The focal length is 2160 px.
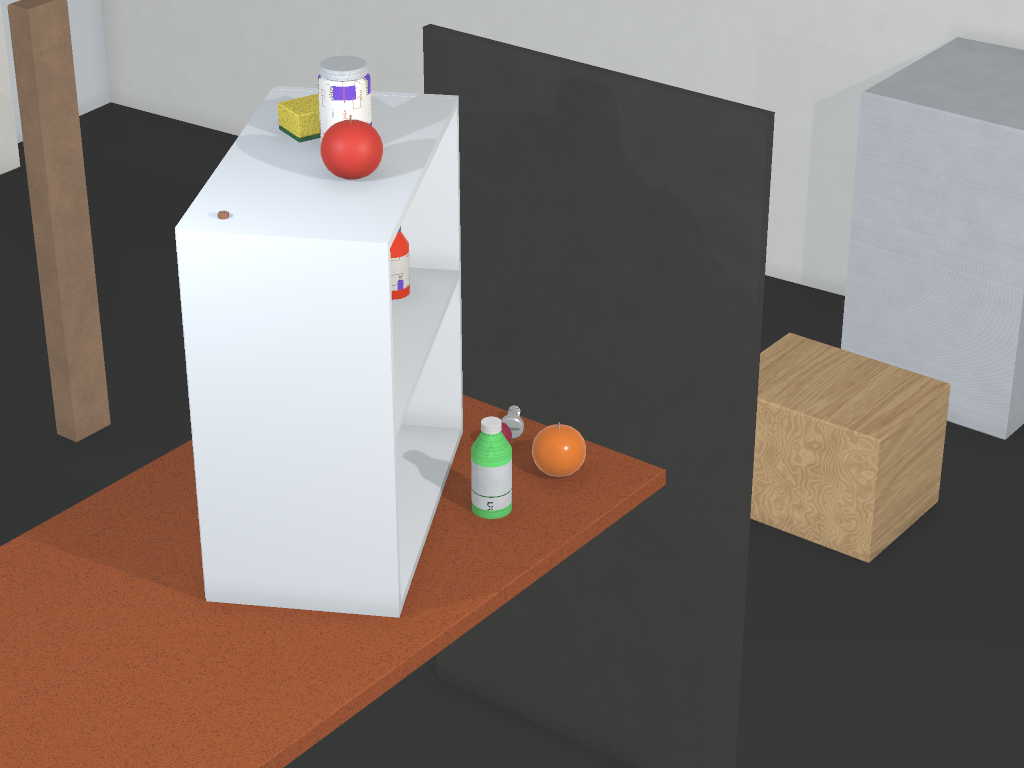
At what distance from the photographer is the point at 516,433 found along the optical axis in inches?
135.13

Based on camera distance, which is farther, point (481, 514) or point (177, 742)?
point (481, 514)

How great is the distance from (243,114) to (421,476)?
361.1 cm

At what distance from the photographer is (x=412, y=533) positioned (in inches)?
124.71

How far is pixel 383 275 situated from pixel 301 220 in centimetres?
13.7

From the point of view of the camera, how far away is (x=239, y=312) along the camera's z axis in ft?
9.218

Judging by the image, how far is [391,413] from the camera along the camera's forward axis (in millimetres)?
2848

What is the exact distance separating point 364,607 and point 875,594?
5.902 ft

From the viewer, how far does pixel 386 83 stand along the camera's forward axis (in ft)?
20.816

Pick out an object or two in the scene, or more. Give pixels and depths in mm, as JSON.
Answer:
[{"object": "bottle", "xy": [491, 471], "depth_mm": 3189}]

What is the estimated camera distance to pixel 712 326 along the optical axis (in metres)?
3.491

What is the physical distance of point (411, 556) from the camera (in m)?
3.113

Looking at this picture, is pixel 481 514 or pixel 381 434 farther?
pixel 481 514

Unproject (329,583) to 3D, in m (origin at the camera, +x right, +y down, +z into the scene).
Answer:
(-0.252, 0.276, 2.992)

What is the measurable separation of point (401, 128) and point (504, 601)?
688 millimetres

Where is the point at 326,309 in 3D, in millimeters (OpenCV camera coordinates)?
(-239, -96, 2788)

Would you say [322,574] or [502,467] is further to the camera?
[502,467]

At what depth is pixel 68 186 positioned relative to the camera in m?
4.812
